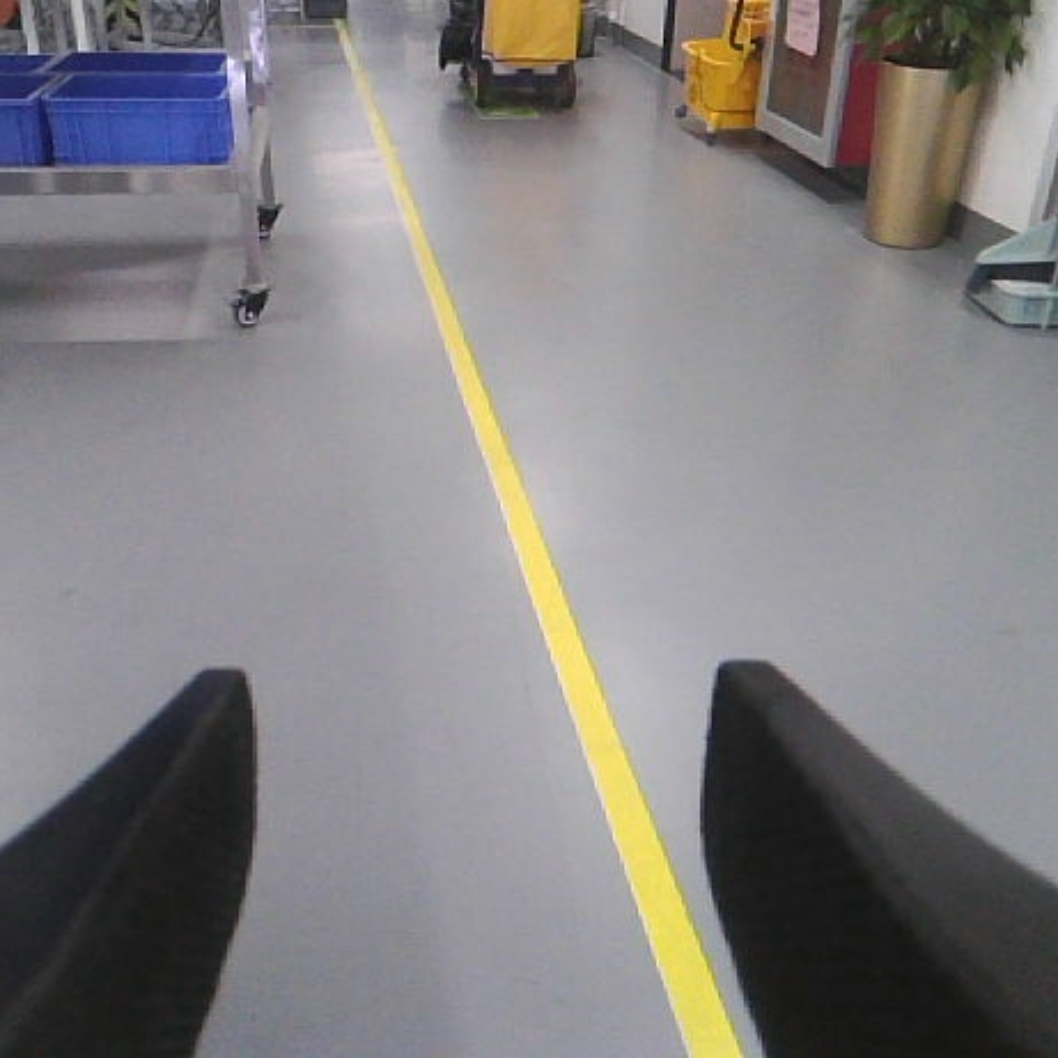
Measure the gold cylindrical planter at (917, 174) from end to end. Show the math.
Physical size ≈ 52.2 cm
Endpoints: (908, 246), (932, 71)
Apparent size = √((932 - 908)² + (246 - 71)²) = 177 px
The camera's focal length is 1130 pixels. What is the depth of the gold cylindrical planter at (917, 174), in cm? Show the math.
Distance = focal length · physical size / apparent size = 1130 · 52.2 / 177 = 333.3 cm
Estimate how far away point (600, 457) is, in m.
2.29
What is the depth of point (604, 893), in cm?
133.3
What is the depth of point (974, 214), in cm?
351.6
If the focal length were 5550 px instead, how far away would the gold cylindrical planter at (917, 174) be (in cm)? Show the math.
Distance = focal length · physical size / apparent size = 5550 · 52.2 / 177 = 1636.8 cm
